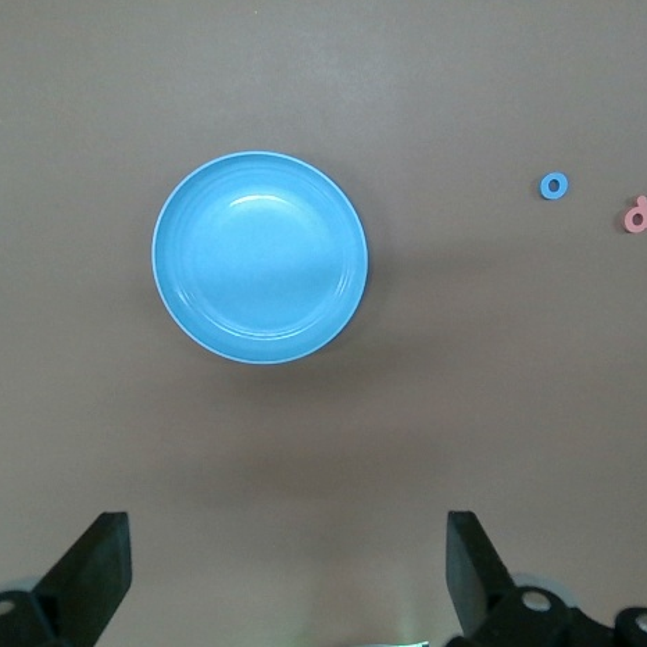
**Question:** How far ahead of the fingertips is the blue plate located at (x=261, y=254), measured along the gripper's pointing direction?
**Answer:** 35.7 cm.

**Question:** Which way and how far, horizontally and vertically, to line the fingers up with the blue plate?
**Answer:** Left by 4.9 cm; up by 9.3 cm.

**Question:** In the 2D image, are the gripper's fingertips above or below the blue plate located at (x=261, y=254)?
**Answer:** Below.

